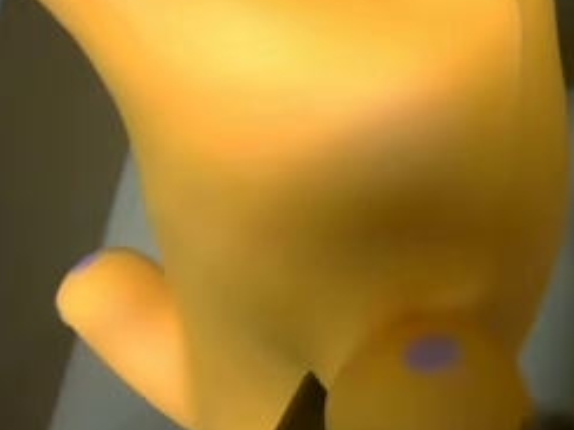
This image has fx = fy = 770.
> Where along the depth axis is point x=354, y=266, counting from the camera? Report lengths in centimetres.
Roughly 8.8 cm.
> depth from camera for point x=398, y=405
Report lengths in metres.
Approximately 0.074 m.
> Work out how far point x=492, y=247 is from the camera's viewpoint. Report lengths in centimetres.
Close to 8.6 cm.
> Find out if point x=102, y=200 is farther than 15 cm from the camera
yep
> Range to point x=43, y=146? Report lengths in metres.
About 0.252 m.
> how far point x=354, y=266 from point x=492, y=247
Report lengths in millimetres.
Close to 16 mm.
